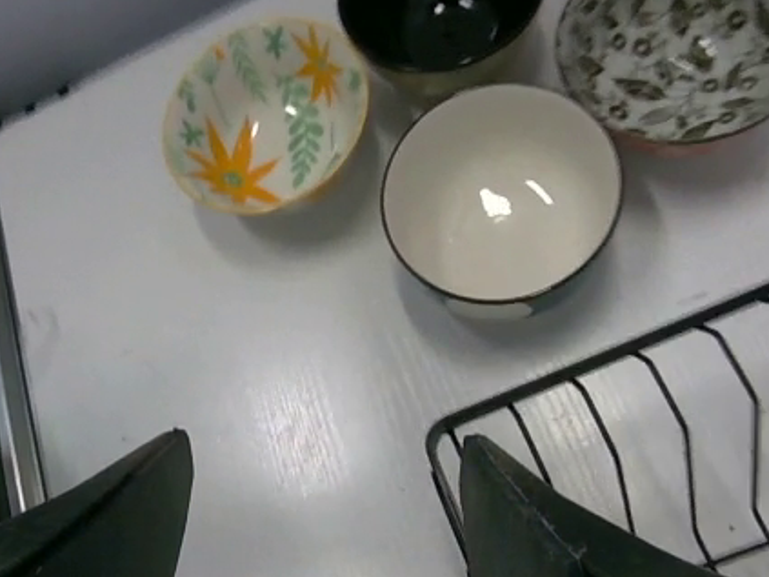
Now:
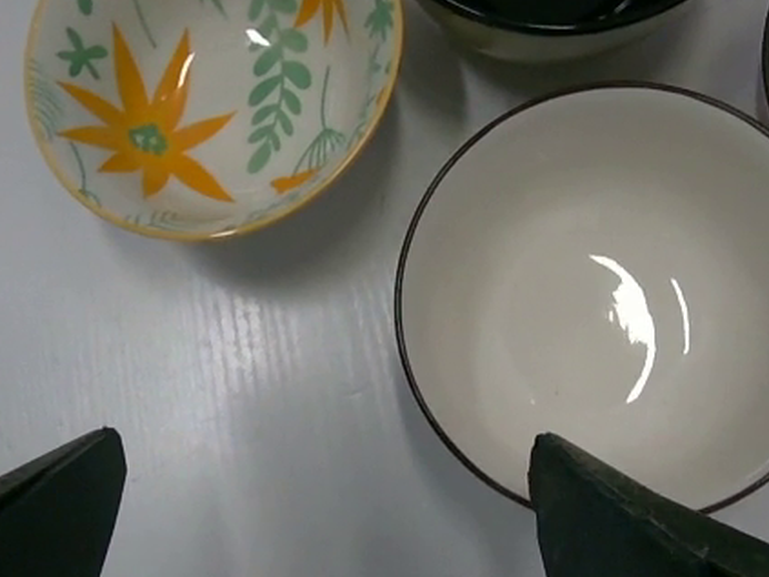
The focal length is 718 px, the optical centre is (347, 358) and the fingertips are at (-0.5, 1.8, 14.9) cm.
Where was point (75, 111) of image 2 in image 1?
[191, 163]
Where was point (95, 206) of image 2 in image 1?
[211, 204]
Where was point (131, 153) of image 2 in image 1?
[224, 186]
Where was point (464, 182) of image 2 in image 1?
[408, 159]
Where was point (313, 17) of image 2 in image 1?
[320, 95]
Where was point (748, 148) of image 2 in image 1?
[550, 103]
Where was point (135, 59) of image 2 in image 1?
[219, 136]
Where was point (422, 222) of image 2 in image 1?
[388, 185]
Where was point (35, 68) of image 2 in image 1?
[167, 142]
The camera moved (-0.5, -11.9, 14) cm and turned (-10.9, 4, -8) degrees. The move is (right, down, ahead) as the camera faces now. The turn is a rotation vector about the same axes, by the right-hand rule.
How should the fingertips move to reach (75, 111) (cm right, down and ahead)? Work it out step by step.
In image 1: (191, 163)
Lens distortion: small
Corrected for the turn = (191, 163) rotated by (10.9, -4, 8) degrees = (165, -25)
Shift in y = -25 - 111 = -136 px
Pixels from centre = -25 - 358 = -383 px
Depth = (focal length · move down - pixels from centre · move ahead) / shift = (718 · (-11.9) - (-383) · 14) / (-136) = (-8544.2 - (-5362)) / (-136) = -3182.2 / (-136) = 23.4 cm
Right of the camera = (x - centre x) · depth / focal length = (75 - 347) · 23.4 / 718 = -8.9 cm
Down from the camera = (y - centre y) · depth / focal length = (111 - 358) · 23.4 / 718 = -8.0 cm
From the fingertips = (right, down, depth) - fingertips = (-8.9, -8.0, 23.4) - (-0.5, 1.8, 14.9) = (-8.4, -9.8, 8.5) cm
Between the fingers? no
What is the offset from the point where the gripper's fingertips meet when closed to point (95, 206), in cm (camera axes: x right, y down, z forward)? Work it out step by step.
In image 1: (211, 204)
Lens distortion: small
Corrected for the turn = (211, 204) rotated by (10.9, -4, 8) degrees = (182, 27)
Shift in y = 27 - 206 = -179 px
Pixels from centre = 27 - 358 = -331 px
Depth = (focal length · move down - pixels from centre · move ahead) / shift = (718 · (-11.9) - (-331) · 14) / (-179) = (-8544.2 - (-4634)) / (-179) = -3910.2 / (-179) = 21.8 cm
Right of the camera = (x - centre x) · depth / focal length = (95 - 347) · 21.8 / 718 = -7.7 cm
Down from the camera = (y - centre y) · depth / focal length = (206 - 358) · 21.8 / 718 = -4.6 cm
From the fingertips = (right, down, depth) - fingertips = (-7.7, -4.6, 21.8) - (-0.5, 1.8, 14.9) = (-7.2, -6.4, 6.9) cm
Between the fingers? no
